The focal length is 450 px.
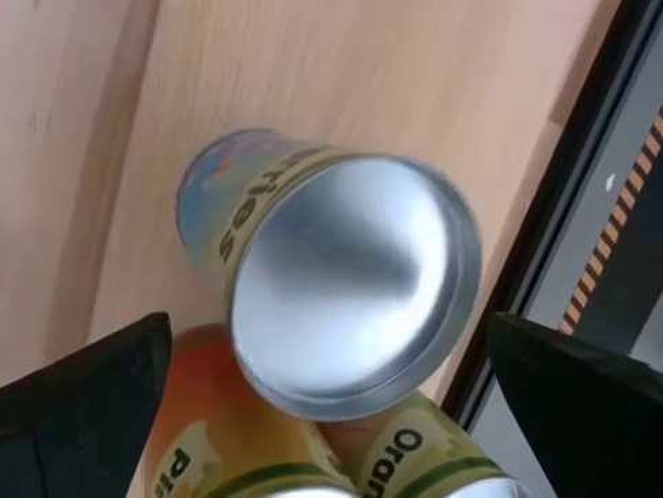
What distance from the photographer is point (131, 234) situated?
0.171m

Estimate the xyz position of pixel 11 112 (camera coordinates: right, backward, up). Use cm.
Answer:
(-13.6, -17.9, 5.8)

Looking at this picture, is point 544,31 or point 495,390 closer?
point 544,31

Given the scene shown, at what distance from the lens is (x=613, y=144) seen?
1.010 ft

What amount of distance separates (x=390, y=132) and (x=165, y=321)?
0.465 feet

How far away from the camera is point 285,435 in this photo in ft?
0.444

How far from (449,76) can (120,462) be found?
0.654 feet

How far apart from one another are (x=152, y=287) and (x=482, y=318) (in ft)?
0.753

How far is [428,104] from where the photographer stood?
0.210 meters

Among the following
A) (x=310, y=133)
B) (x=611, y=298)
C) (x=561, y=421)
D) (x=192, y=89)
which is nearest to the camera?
(x=561, y=421)

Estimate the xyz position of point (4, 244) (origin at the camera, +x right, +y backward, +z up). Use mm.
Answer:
(-149, -191, 2)

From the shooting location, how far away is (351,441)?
165 millimetres

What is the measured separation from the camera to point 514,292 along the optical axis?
0.314 meters

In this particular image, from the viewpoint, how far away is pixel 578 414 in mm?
82

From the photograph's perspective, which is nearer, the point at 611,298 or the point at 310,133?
the point at 310,133

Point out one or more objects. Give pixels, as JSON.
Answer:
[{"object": "silver-topped can", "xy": [346, 298]}]

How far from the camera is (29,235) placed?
0.639 feet

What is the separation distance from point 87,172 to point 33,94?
3.8 cm
